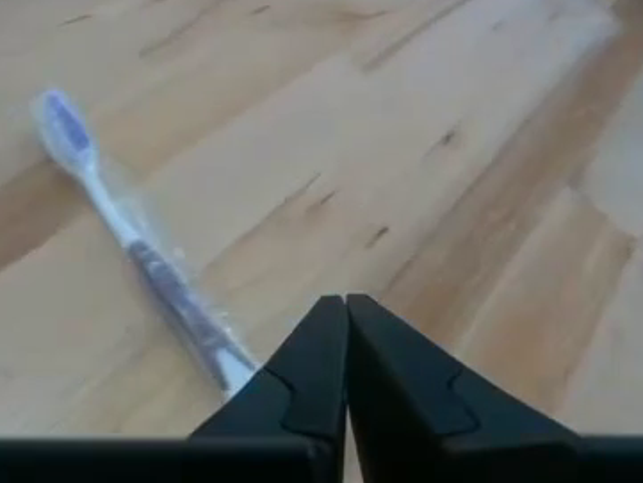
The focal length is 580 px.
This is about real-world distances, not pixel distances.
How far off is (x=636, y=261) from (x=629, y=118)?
0.110 m

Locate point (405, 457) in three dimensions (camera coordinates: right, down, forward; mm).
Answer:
(10, 26, 70)

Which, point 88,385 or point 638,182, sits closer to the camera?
point 88,385

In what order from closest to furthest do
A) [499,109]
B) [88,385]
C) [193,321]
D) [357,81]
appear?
1. [88,385]
2. [193,321]
3. [357,81]
4. [499,109]

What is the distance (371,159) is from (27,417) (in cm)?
17.1

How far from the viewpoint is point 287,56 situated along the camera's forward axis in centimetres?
28.4

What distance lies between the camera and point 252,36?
0.284m

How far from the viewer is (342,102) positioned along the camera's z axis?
279mm

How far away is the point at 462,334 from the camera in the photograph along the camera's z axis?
22.9 centimetres

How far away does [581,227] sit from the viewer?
28.3 cm

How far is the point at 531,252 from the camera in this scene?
26.4cm

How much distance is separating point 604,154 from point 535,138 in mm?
43

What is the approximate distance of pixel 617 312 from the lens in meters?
0.260

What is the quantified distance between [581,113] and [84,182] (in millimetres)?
272

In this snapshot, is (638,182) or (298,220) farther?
(638,182)

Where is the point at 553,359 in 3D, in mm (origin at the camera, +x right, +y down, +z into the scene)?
(92, 47, 236)

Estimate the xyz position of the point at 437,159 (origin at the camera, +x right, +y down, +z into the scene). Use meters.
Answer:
(0.055, -0.039, 0.278)

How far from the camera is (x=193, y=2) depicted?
284 mm

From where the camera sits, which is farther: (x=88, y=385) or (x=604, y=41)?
(x=604, y=41)

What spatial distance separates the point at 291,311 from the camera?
21.2 centimetres

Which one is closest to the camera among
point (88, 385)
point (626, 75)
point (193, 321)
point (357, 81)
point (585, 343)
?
point (88, 385)

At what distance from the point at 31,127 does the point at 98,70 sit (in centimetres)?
4.3

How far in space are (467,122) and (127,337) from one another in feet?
0.659
